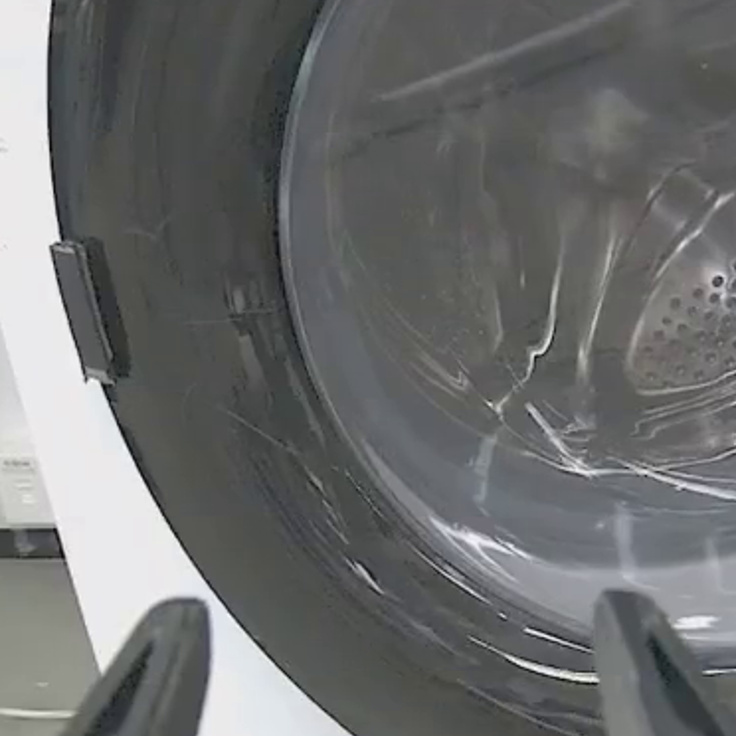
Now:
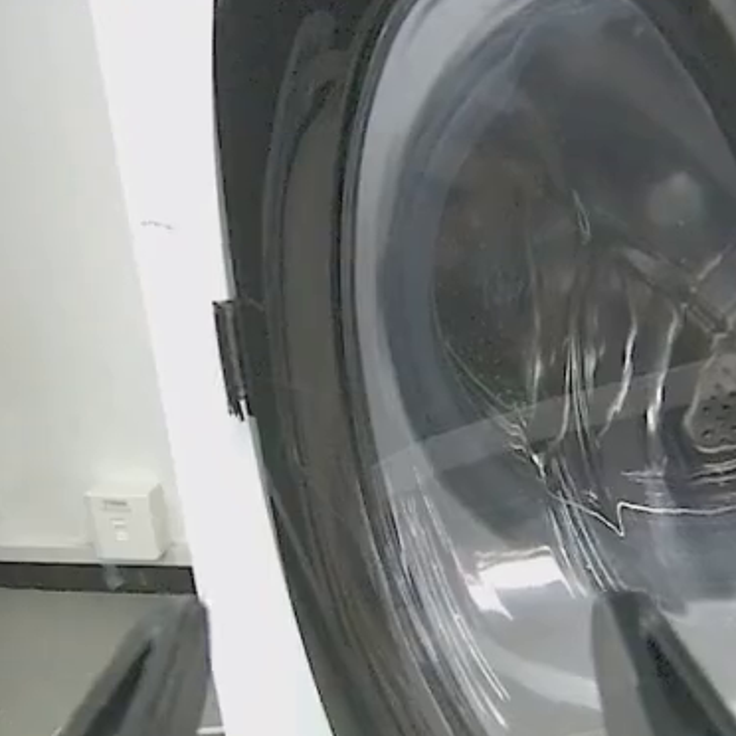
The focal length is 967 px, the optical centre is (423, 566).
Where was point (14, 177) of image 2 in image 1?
out of view
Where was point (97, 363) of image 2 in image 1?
out of view
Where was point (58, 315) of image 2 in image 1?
out of view
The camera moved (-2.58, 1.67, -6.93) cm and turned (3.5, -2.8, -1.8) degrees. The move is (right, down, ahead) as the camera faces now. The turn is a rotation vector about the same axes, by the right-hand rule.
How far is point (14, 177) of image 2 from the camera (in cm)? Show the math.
In image 1: out of view, so can't triangulate
Depth ≈ 108.8 cm
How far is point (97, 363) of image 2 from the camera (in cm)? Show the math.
In image 1: out of view, so can't triangulate
Depth ≈ 117.4 cm
